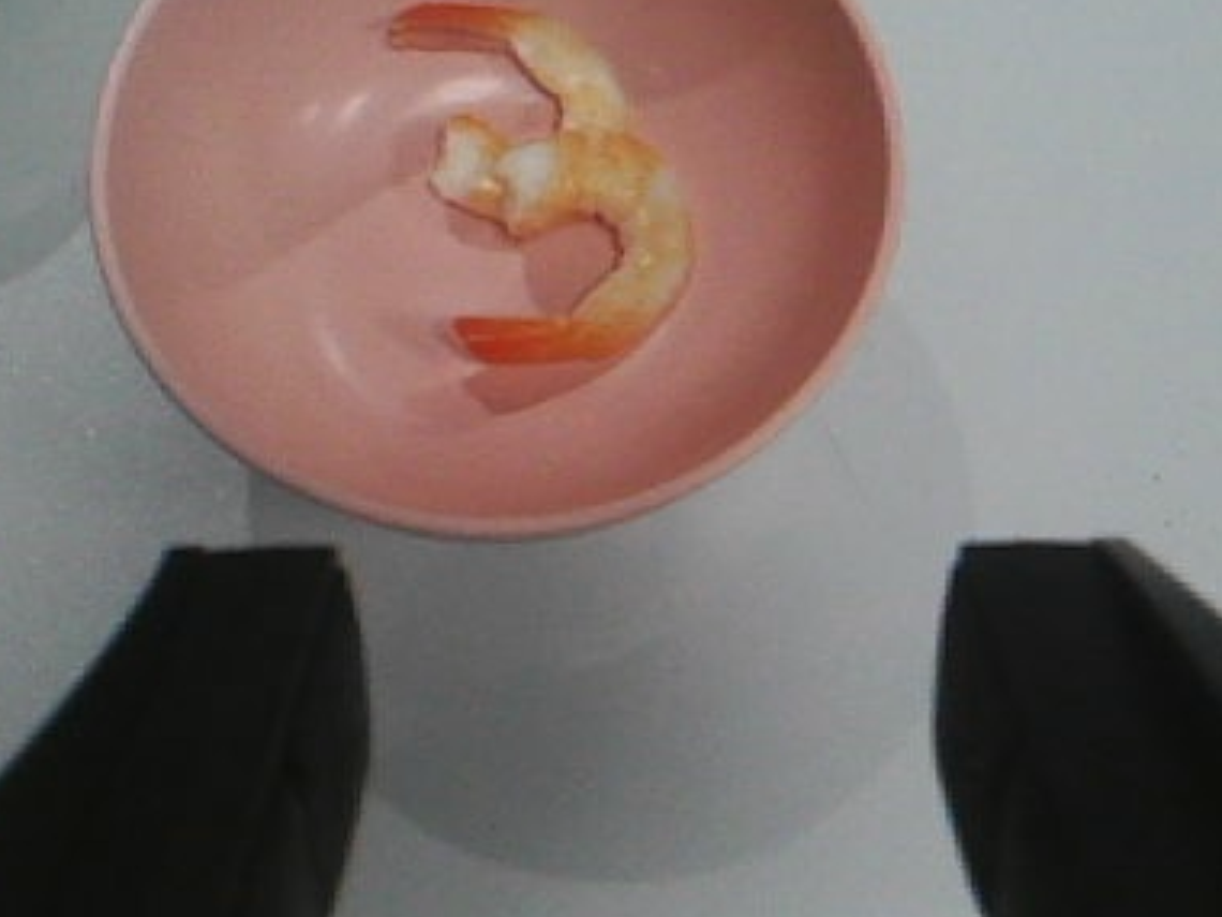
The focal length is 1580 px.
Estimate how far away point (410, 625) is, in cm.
29.1
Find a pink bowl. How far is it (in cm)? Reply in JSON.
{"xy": [284, 259], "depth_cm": 30.7}
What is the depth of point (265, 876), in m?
0.09
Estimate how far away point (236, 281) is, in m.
0.30
